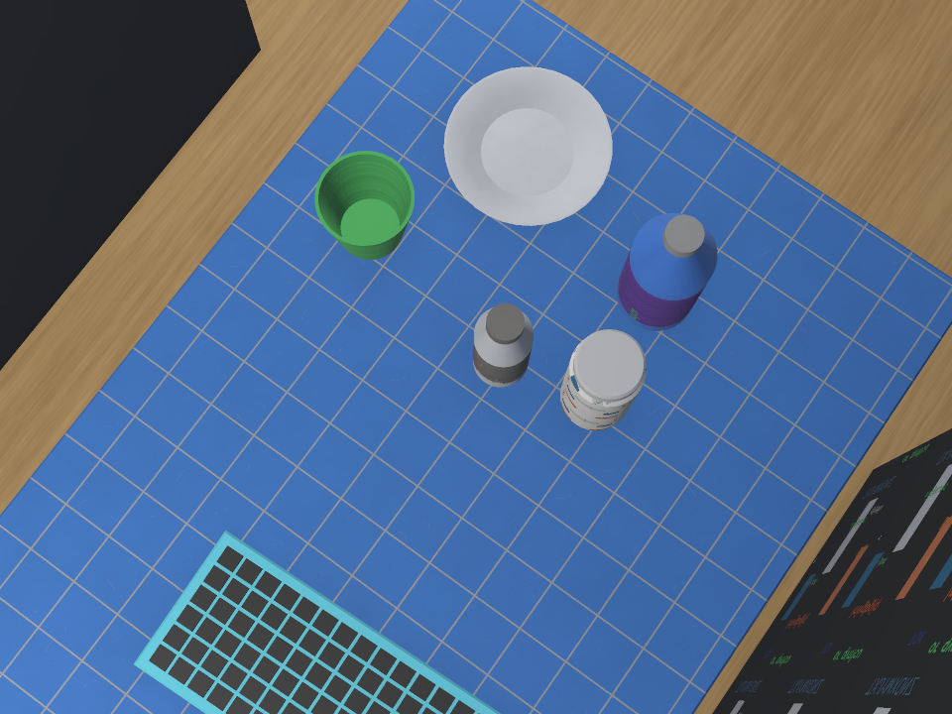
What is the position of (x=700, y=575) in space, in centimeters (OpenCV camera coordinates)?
(18.8, 18.3, 121.0)

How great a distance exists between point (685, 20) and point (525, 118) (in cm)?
84.5

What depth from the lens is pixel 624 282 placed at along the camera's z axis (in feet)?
3.961

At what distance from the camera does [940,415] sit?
6.344 ft

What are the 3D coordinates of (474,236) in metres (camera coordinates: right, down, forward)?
(-0.001, -0.106, 1.274)

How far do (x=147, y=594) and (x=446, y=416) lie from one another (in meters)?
0.290

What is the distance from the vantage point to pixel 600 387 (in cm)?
111.0

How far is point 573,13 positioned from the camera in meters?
2.057

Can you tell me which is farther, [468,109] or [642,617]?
[468,109]

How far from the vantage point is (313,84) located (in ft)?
6.655

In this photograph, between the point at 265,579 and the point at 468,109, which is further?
the point at 468,109

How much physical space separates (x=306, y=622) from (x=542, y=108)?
0.495 metres

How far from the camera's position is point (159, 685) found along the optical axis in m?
1.186

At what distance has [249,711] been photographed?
1.165 meters

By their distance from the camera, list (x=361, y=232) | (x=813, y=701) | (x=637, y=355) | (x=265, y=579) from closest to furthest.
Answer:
(x=637, y=355) → (x=265, y=579) → (x=361, y=232) → (x=813, y=701)

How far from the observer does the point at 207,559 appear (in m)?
1.195

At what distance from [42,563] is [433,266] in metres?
0.415
